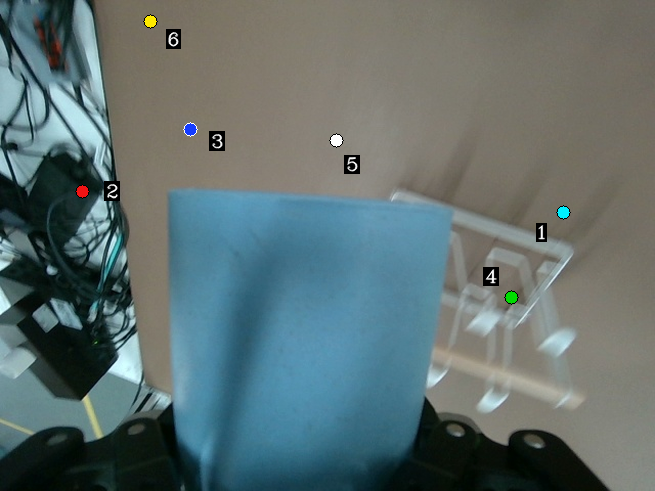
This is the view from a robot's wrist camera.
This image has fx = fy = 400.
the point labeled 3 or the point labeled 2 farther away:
the point labeled 2
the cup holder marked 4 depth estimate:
54.3 cm
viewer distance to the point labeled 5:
48.4 cm
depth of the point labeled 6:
46.0 cm
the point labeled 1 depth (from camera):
46.1 cm
